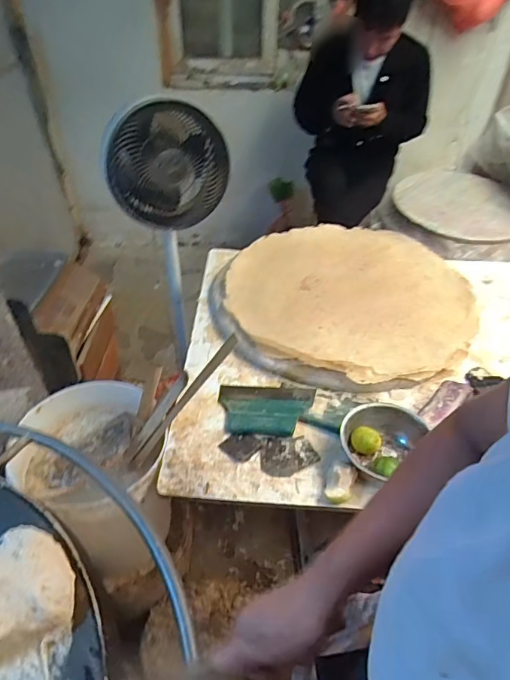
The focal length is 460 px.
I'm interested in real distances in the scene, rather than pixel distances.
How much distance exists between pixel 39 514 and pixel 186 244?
6.953 feet

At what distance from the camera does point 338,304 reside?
112.7 cm

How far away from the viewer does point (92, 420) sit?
3.336ft

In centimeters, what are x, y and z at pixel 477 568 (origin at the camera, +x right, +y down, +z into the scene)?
(11.6, 11.9, 24.1)

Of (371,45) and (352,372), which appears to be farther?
(371,45)

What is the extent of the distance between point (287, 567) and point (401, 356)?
747 mm

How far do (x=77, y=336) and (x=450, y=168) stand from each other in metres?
1.989

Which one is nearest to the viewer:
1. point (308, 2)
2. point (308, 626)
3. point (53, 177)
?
point (308, 626)

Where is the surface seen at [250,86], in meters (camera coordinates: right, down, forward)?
(-0.023, -1.171, 2.142)

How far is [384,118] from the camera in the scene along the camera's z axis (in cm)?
167.9

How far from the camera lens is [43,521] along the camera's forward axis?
0.553 meters

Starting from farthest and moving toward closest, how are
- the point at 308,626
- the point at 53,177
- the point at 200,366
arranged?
the point at 53,177, the point at 200,366, the point at 308,626

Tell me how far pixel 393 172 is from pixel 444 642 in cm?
210.1

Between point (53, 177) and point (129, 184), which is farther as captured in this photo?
point (53, 177)

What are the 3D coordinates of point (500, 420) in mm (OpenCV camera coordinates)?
(223, 73, 420)

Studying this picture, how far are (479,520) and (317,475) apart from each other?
0.587 m

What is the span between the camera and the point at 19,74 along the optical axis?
70.94 inches

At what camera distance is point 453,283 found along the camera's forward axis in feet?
3.971

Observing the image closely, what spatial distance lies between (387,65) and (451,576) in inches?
70.44

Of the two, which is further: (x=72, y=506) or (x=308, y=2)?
(x=308, y=2)

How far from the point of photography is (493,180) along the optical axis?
7.550 feet

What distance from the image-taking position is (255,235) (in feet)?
8.215

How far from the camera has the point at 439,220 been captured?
1939 mm
